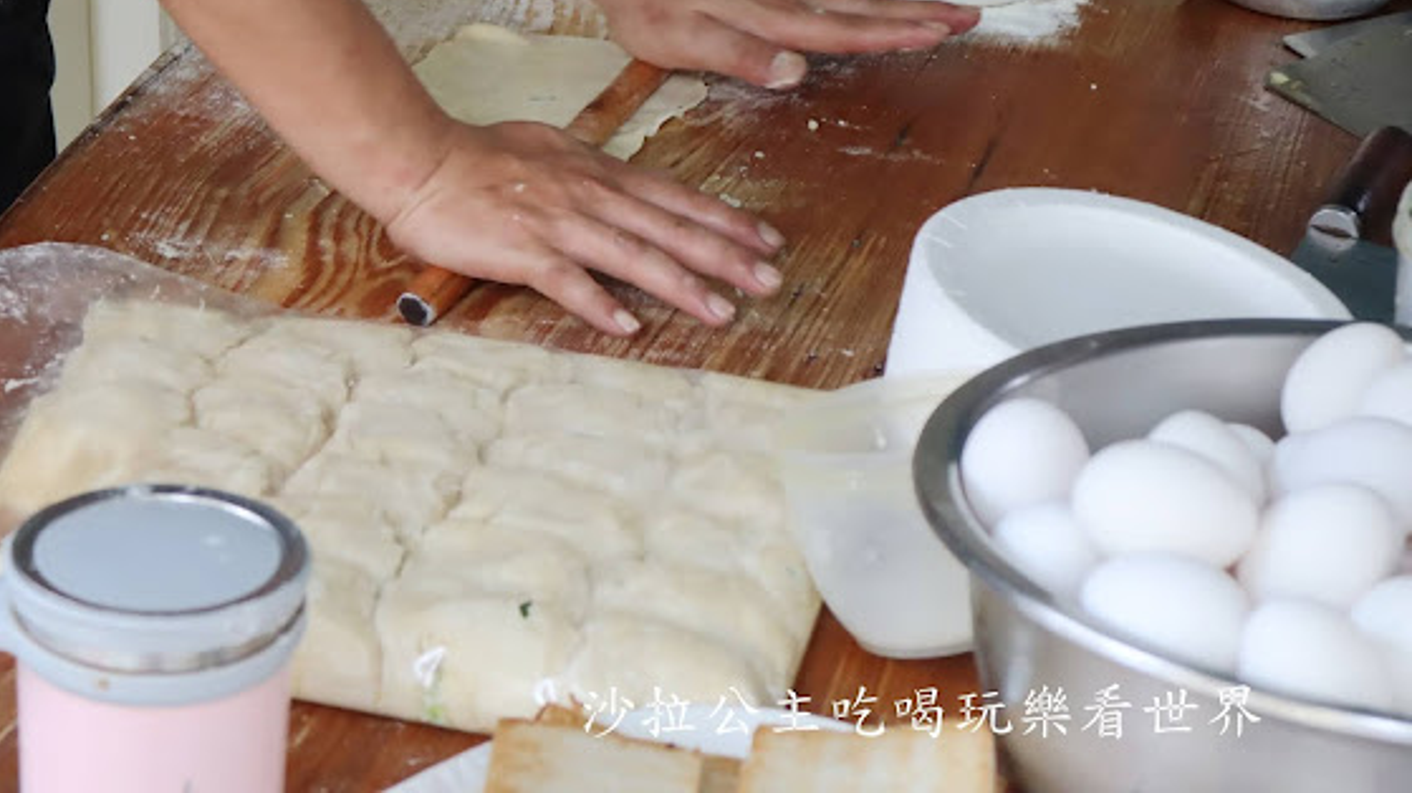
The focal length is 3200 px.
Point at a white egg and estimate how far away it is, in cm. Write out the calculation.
Location: (1163, 503)
Edges: (1077, 483), (1254, 526)
Apparent size = √((1254 - 1077)² + (526 - 483)²) = 182 px
Physical size ≈ 6.0 cm
Depth = focal length · physical size / apparent size = 3200 · 6.0 / 182 = 105.5 cm
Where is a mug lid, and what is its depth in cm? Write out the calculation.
Location: (157, 577)
Edges: (16, 579), (306, 577)
Apparent size = √((306 - 16)² + (579 - 577)²) = 290 px
Physical size ≈ 8.7 cm
Depth = focal length · physical size / apparent size = 3200 · 8.7 / 290 = 96.0 cm
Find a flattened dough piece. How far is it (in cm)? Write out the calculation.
Location: (544, 82)
Edges: (418, 64), (698, 104)
Apparent size = √((698 - 418)² + (104 - 64)²) = 283 px
Physical size ≈ 15.4 cm
Depth = focal length · physical size / apparent size = 3200 · 15.4 / 283 = 174.1 cm
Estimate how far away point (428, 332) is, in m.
1.45
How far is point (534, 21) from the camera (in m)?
1.82
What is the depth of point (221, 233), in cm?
153.6
